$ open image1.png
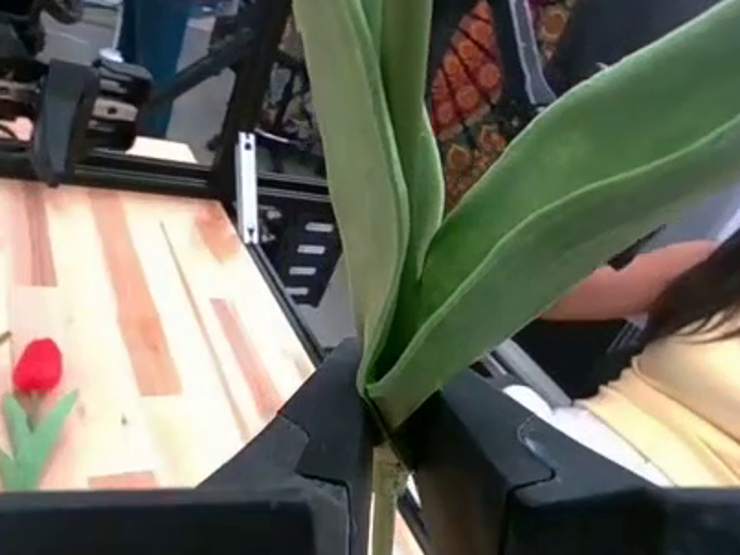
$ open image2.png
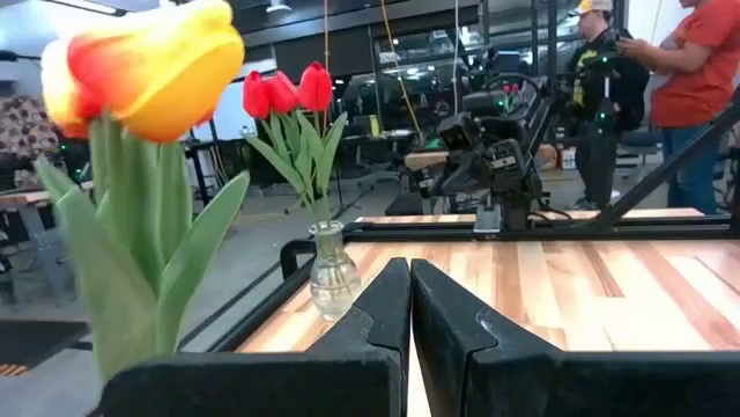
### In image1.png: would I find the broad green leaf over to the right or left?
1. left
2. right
2.

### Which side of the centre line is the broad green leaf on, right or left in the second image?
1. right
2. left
2.

